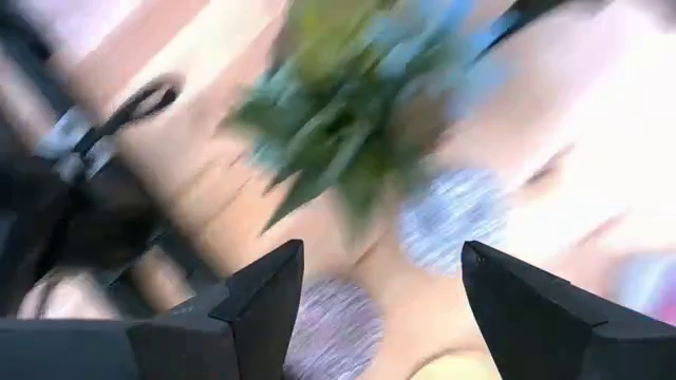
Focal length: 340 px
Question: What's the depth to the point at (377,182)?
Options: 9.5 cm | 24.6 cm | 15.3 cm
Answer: 24.6 cm

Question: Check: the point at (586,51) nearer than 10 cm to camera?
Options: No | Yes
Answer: No

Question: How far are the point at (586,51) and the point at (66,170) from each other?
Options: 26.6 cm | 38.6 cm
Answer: 38.6 cm

